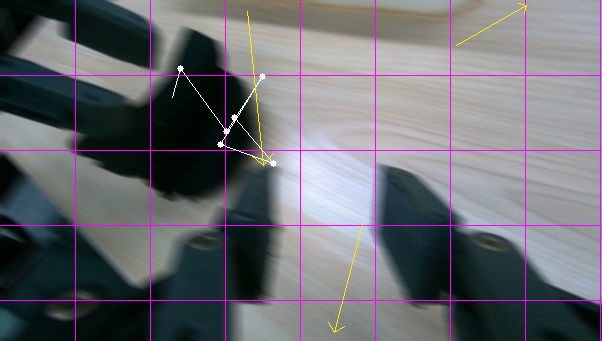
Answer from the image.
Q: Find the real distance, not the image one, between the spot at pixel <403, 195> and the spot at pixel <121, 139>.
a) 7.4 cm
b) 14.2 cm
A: b)
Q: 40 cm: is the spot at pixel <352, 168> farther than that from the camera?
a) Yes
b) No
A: b)
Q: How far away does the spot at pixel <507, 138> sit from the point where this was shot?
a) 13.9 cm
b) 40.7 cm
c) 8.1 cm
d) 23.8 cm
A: a)
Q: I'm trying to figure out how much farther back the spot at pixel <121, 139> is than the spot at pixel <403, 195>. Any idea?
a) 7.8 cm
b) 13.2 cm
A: a)
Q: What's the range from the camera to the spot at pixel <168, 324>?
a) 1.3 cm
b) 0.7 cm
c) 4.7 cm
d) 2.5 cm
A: c)
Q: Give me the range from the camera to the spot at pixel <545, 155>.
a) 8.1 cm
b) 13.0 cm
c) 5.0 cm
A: b)
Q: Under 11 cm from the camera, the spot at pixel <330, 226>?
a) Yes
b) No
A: b)
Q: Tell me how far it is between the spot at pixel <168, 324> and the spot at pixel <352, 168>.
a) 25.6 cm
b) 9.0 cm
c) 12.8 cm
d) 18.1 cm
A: c)
